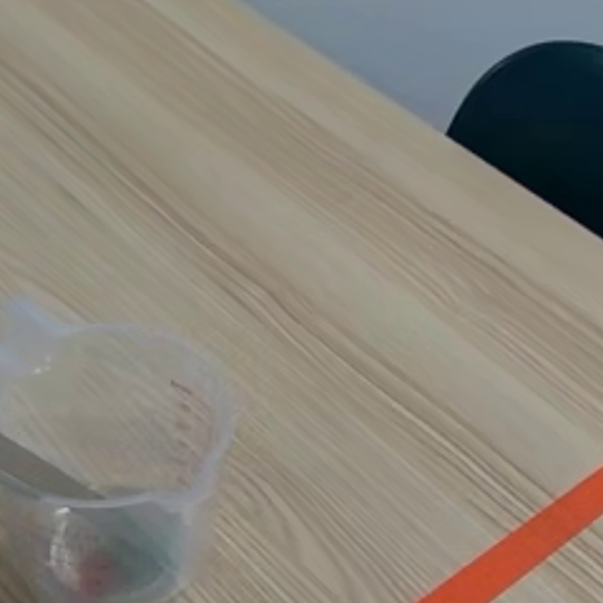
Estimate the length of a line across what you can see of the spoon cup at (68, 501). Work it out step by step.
True span ≈ 10.7 cm
Opposite edges: (49, 597), (105, 324)
Span in the image = sqrt((105 - 49)^2 + (597 - 324)^2) = 279 px
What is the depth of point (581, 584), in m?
0.44
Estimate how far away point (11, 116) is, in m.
0.61
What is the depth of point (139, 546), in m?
0.35
